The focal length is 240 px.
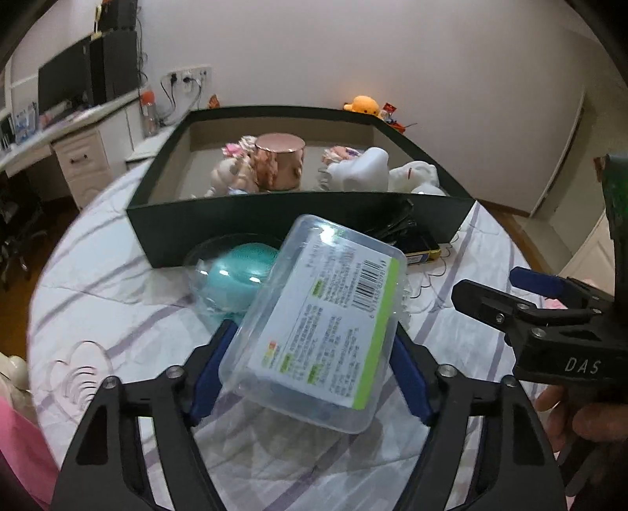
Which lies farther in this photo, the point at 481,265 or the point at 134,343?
the point at 481,265

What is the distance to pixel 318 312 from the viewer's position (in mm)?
90

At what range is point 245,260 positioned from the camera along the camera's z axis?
138 millimetres

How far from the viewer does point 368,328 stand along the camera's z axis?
0.292 feet

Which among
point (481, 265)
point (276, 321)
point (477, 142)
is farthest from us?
point (477, 142)

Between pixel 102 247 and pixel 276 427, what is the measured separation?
198mm

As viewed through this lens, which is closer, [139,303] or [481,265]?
[139,303]

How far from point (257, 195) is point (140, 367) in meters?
0.123

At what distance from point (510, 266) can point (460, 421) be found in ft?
0.836

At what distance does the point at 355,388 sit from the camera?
0.077m

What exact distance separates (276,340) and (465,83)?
1.888 m

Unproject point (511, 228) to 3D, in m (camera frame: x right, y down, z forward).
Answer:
(2.030, -0.303, 1.771)

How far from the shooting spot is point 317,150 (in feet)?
1.037

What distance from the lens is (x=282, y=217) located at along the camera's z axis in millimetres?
150

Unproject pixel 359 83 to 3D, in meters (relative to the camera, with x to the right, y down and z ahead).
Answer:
(0.293, -0.995, 1.090)

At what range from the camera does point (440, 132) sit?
1.345m

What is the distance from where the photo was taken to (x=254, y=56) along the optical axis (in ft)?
2.954
